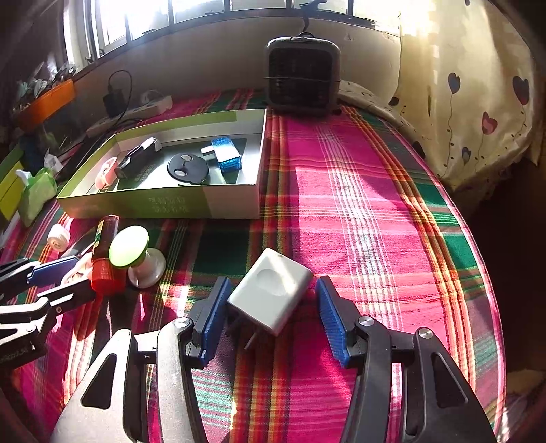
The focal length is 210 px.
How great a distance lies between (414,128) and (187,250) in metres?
0.45

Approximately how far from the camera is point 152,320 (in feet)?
0.36

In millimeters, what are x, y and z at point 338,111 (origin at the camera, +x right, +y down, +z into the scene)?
(117, -206, 315)

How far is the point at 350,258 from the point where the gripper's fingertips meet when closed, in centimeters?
5.7

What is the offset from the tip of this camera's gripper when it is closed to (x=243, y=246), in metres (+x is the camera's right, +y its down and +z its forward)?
(-0.021, -0.024, 0.017)

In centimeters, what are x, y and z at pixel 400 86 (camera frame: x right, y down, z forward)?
(28.7, -31.8, 32.0)

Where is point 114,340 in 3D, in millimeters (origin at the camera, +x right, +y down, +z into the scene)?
(-63, 45, 57)

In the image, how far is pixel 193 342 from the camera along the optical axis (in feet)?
0.23

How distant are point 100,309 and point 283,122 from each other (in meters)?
0.31

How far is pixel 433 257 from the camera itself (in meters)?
0.13

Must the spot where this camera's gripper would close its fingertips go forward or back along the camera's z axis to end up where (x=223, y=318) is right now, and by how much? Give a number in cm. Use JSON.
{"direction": "back", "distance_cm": 3.2}

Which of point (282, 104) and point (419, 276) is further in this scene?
point (282, 104)

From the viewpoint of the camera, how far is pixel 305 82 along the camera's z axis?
25.1cm

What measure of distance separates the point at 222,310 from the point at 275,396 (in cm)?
5.6

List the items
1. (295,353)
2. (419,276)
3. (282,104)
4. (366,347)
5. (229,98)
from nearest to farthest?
(366,347) < (295,353) < (419,276) < (282,104) < (229,98)

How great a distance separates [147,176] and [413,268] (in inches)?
10.73

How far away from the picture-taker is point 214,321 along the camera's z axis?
0.08 m

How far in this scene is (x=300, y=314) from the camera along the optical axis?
0.12 meters

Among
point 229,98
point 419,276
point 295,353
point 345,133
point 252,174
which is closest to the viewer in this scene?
point 295,353

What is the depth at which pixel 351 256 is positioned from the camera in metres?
0.14

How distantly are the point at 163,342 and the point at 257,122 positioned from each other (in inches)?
9.64

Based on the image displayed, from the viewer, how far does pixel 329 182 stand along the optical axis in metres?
0.19

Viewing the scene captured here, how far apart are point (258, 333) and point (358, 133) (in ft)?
0.93

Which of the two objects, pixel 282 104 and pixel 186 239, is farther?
pixel 282 104

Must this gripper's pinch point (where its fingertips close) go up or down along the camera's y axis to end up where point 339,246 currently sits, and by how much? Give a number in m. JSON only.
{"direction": "up", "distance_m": 0.024}

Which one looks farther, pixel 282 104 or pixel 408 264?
pixel 282 104

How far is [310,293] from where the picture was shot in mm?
123
